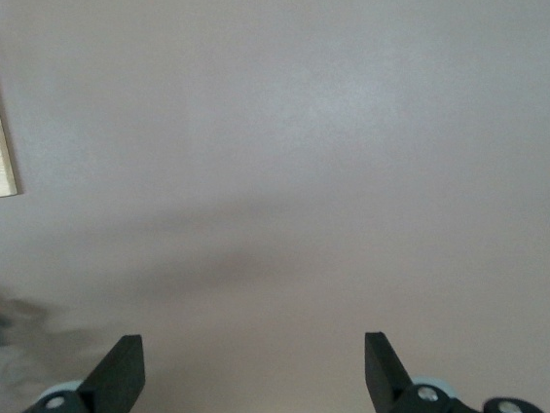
### How far away from the viewer does pixel (x=505, y=334) sit? No need to be exact.
65 cm

### How far away from the viewer does pixel (x=546, y=360) sit? No need to be exact.
66 cm

### How far away from the viewer does pixel (x=317, y=409) sit? No need to be exact.
68 cm

### How far away from the viewer does pixel (x=221, y=122) sit? No need to be exact.
60 cm

### How far away from the viewer does pixel (x=165, y=37) sit? No need to be exact.
58 cm

